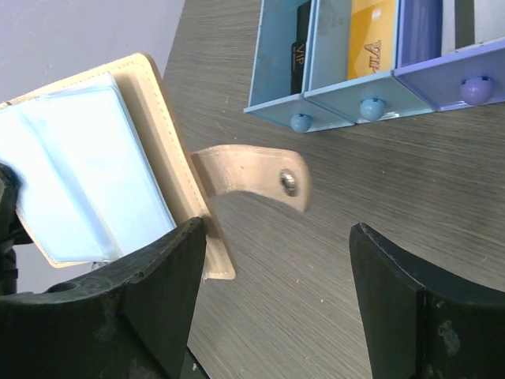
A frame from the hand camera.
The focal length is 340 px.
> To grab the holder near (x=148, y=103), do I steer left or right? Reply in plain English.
Left, I think.
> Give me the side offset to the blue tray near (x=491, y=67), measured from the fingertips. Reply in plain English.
12.3 centimeters to the right, roughly.
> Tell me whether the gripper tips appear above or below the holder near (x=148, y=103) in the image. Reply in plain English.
In the image, the gripper tips are below the holder near (x=148, y=103).
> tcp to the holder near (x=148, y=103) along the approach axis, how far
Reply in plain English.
The holder near (x=148, y=103) is 2.7 centimeters ahead.
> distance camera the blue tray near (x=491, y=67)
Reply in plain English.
Looks like 19.5 centimeters.
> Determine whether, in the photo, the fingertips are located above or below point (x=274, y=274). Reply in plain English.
The fingertips appear above point (x=274, y=274) in the photo.
